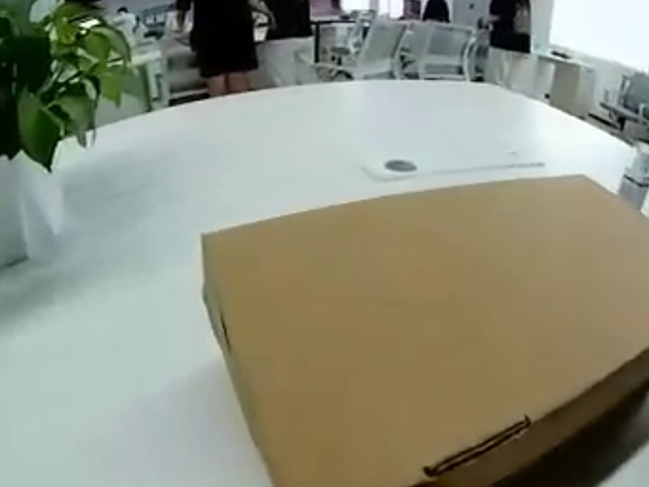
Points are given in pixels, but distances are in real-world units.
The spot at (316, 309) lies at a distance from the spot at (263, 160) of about 40.8 cm.
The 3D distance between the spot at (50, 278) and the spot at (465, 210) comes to 37.9 cm.
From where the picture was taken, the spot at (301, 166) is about 50.9 cm away.
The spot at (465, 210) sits 21.7 cm from the camera.
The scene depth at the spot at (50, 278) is 34.0 cm.
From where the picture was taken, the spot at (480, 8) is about 524.4 cm away.
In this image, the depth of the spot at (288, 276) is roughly 17.1 cm.
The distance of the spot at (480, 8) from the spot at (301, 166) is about 646.5 cm.
